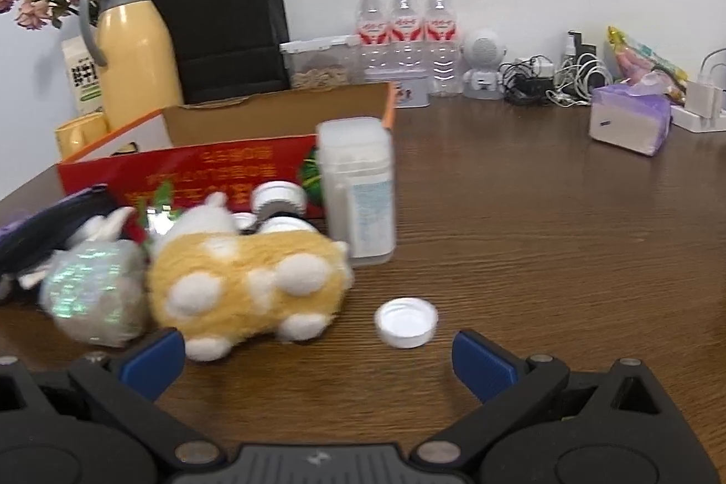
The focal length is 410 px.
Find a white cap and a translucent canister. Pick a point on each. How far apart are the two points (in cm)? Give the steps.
White cap: pixel (405, 322), depth ≈ 20.2 cm
Translucent canister: pixel (361, 189), depth ≈ 23.8 cm
Offset in the image plane ≈ 7.3 cm
Depth offset = 23.8 - 20.2 = 3.6 cm
Distance = sqrt(offset in the image plane^2 + depth offset^2) = sqrt(7.3^2 + 3.6^2) = 8.1 cm
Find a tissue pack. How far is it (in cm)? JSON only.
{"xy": [629, 120], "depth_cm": 38.7}
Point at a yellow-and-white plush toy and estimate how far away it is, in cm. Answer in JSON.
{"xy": [248, 278], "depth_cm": 19.1}
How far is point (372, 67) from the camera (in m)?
0.688
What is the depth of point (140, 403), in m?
0.068
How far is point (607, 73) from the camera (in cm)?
57.7
